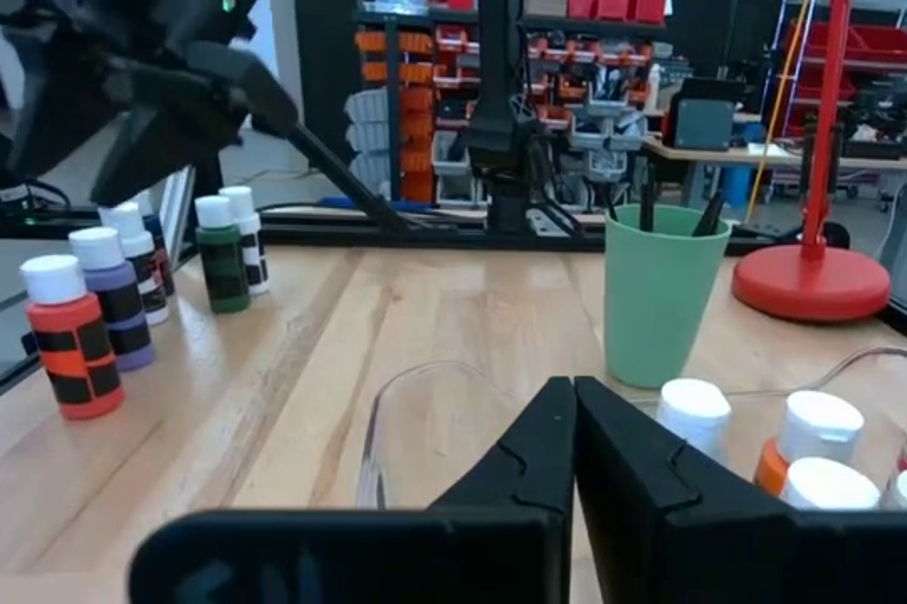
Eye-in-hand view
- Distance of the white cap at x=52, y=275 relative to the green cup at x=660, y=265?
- about 35.6 centimeters
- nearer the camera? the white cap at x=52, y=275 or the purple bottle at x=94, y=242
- the white cap
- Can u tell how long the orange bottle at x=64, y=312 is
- about 10.1 centimeters
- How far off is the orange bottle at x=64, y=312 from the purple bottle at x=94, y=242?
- about 6.4 centimeters
